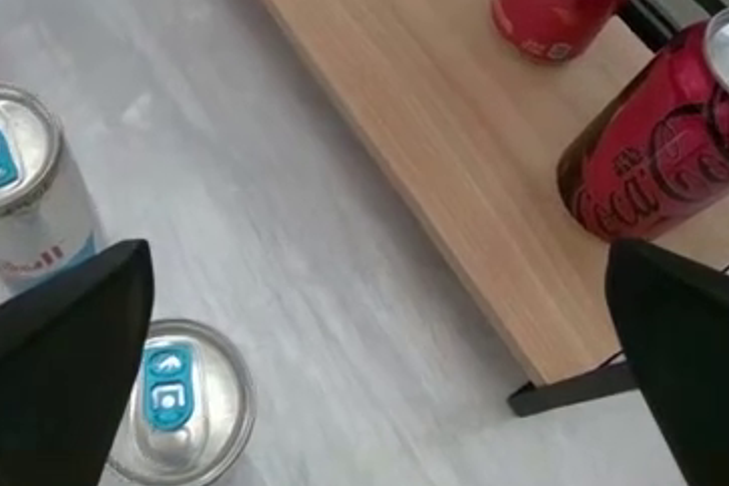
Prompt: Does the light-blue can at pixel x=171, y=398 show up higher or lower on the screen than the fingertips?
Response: lower

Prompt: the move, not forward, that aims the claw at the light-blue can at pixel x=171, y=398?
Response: left by 5.9 cm / down by 8.3 cm

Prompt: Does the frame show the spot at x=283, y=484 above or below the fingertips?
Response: below

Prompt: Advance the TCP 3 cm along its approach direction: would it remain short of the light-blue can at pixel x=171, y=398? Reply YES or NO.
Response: YES

